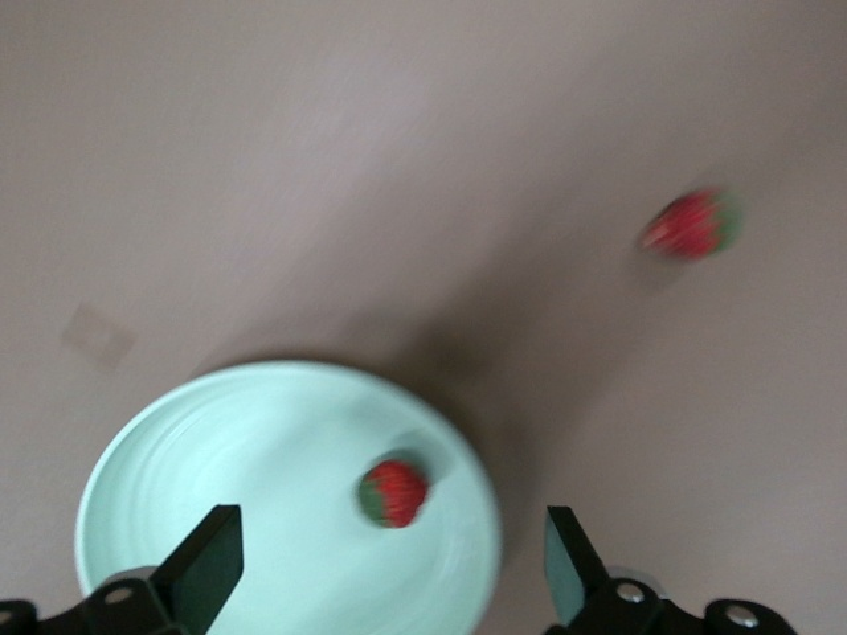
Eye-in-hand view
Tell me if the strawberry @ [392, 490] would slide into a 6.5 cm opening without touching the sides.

Yep

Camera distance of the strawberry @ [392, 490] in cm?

23.0 cm

